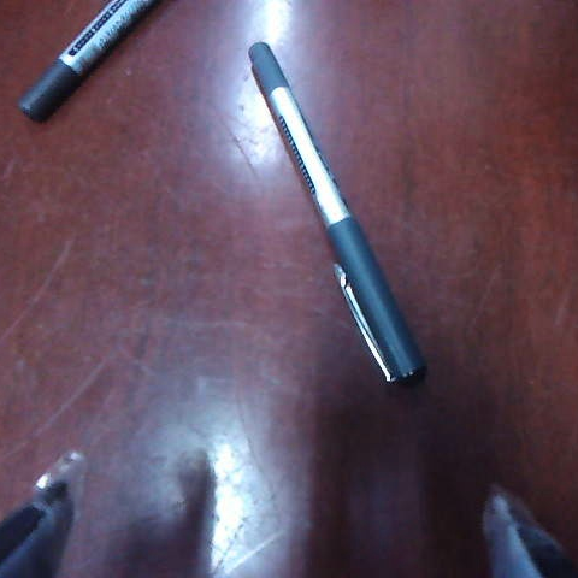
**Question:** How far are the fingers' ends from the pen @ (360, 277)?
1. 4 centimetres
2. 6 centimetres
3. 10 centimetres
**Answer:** 3

